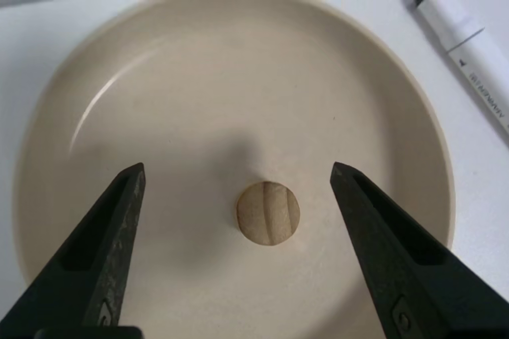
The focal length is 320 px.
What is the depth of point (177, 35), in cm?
17.7
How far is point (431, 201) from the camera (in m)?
0.157
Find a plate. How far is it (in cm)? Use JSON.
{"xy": [193, 75], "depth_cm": 18.4}
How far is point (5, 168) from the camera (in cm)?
19.9
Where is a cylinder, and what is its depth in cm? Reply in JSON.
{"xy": [268, 213], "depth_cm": 16.4}
